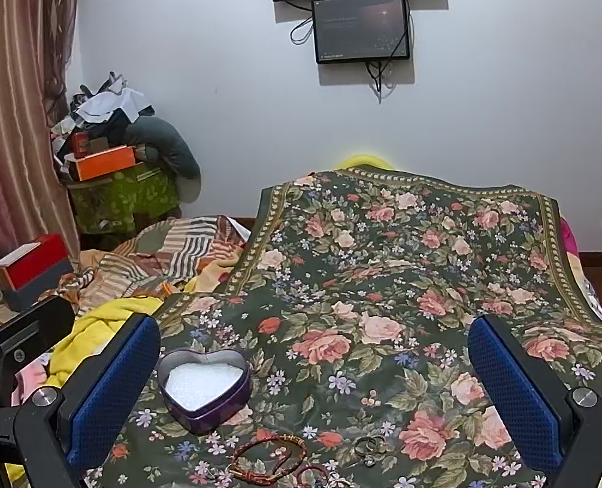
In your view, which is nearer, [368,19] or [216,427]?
[216,427]

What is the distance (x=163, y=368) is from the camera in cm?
37.1

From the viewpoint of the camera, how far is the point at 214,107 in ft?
5.557

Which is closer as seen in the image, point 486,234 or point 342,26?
point 486,234

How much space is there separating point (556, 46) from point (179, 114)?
1835 millimetres

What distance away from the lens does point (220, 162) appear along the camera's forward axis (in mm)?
1815

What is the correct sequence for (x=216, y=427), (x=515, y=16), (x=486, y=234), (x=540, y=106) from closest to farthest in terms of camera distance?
(x=216, y=427)
(x=486, y=234)
(x=515, y=16)
(x=540, y=106)

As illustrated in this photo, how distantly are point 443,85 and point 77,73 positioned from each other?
2.056m

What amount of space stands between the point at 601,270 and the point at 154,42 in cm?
260.7

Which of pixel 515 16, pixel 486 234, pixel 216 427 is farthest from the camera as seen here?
pixel 515 16

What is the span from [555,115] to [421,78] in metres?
0.624

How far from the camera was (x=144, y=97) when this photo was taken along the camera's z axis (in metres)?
1.623

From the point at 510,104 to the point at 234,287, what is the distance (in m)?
1.352

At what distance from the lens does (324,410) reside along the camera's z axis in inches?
13.48

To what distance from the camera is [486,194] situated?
84.7 cm

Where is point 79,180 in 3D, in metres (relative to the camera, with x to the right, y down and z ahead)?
(-1.000, -0.268, 1.436)

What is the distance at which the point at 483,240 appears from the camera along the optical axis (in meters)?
0.745

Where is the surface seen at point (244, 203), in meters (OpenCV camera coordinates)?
(-0.292, -0.208, 1.876)

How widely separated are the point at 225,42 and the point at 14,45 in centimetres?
116.5

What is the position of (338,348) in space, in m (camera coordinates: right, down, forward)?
(0.041, 0.117, 0.398)

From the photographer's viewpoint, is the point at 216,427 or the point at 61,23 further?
the point at 61,23

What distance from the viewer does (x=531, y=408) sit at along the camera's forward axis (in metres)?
0.071

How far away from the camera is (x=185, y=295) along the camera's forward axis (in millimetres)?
576
